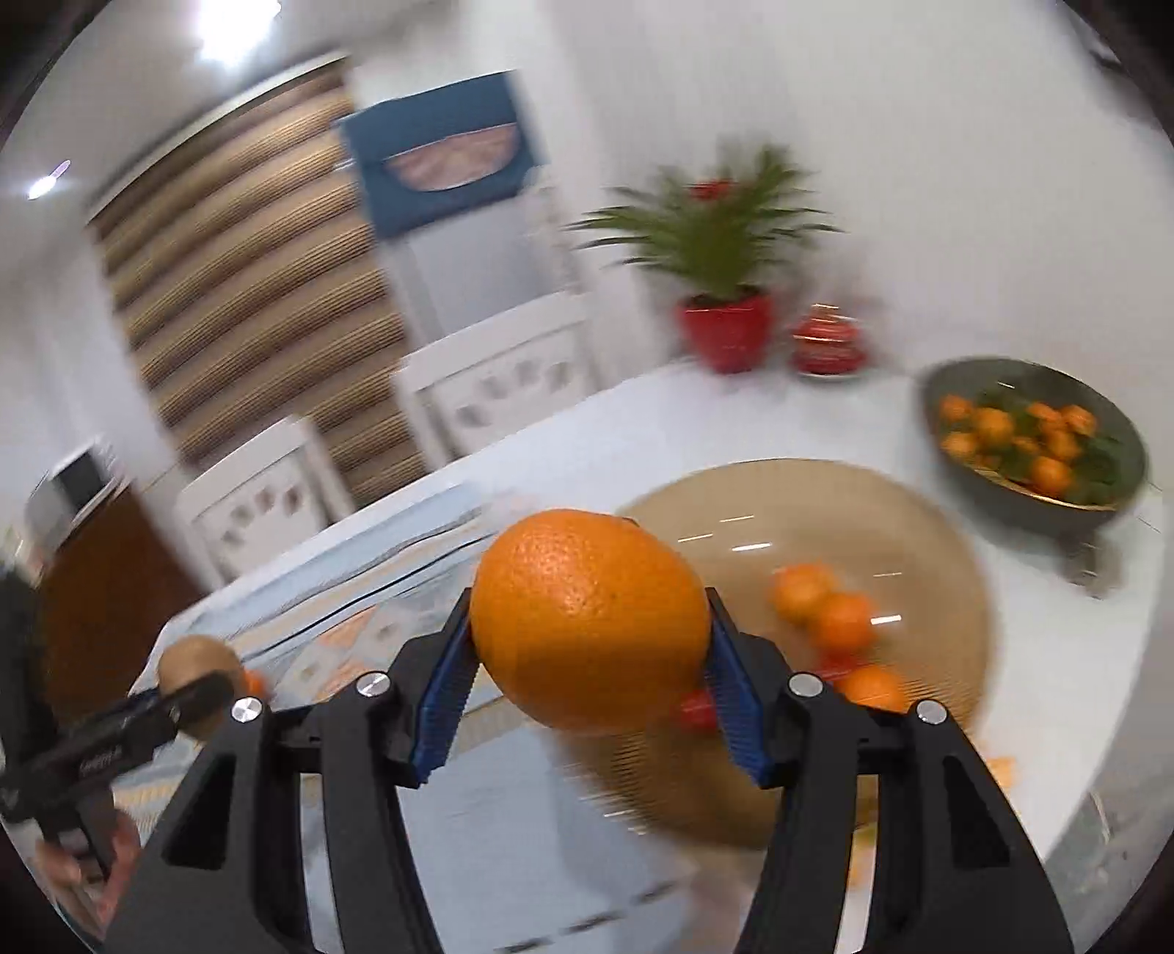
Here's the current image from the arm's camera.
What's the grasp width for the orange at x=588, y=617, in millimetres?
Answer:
58 mm
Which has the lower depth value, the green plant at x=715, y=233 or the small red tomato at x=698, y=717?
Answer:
the small red tomato
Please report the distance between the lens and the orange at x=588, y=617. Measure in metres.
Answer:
0.095 m
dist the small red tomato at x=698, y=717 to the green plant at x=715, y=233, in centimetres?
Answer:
56.9 cm
